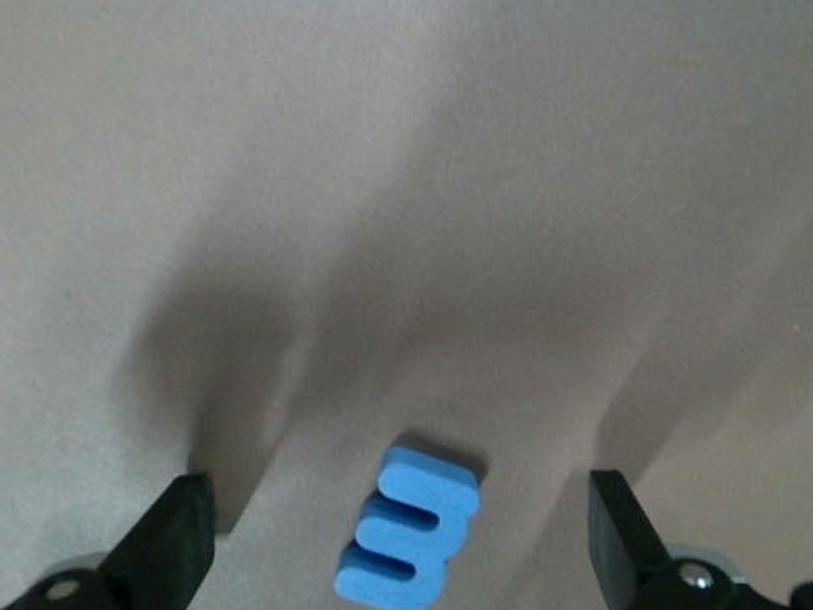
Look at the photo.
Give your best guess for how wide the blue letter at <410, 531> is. I'd put it at 2.4 centimeters.
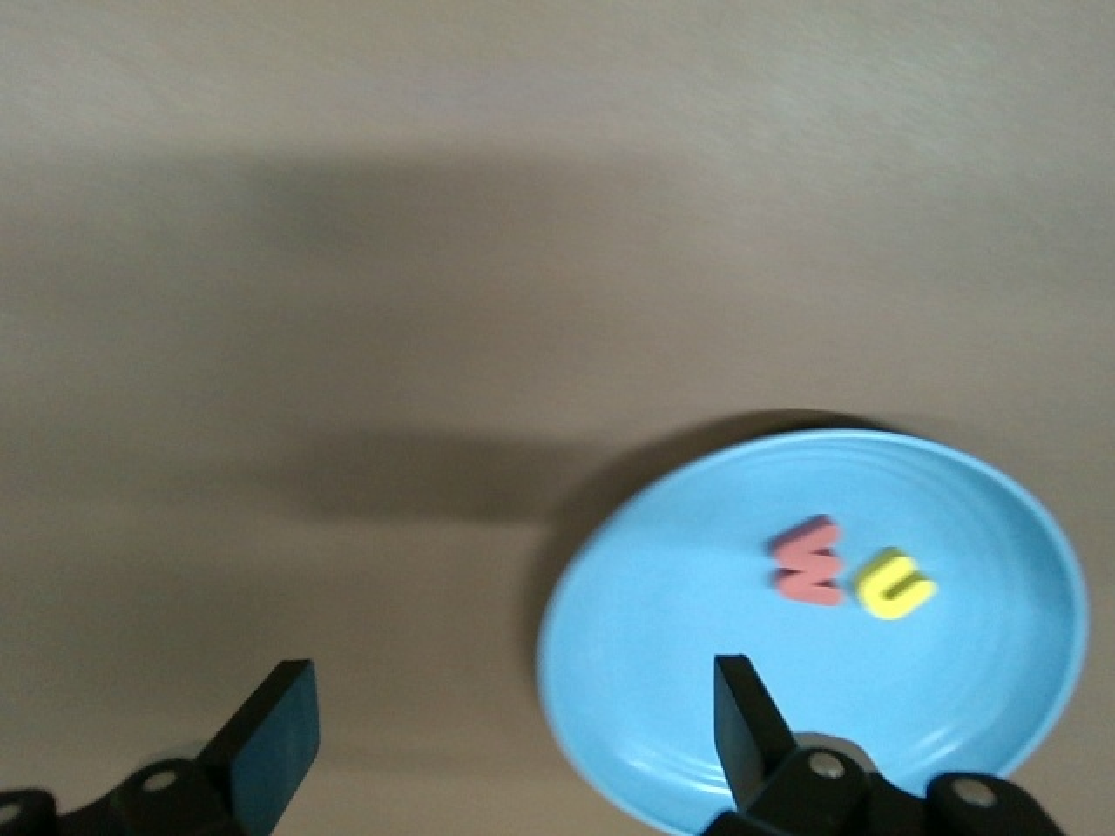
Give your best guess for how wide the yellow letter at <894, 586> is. I'd put it at 2.5 centimeters.
